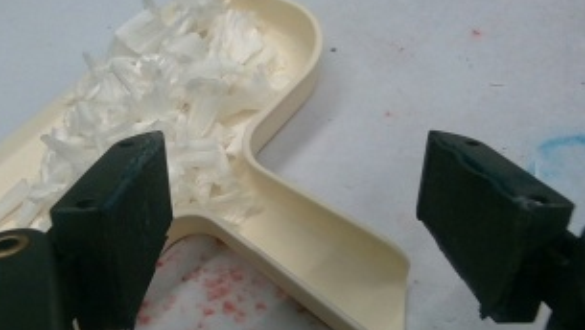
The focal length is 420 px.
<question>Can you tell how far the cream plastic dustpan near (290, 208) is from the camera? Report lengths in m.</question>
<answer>0.149 m.</answer>
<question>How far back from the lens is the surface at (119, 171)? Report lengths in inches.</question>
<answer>3.3 in.</answer>
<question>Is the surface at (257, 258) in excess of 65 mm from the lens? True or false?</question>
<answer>True.</answer>
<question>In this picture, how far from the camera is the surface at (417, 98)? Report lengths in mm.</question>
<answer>175 mm.</answer>
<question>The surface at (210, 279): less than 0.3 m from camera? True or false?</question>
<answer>True.</answer>
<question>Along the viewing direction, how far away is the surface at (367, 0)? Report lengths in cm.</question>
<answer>21.1 cm.</answer>
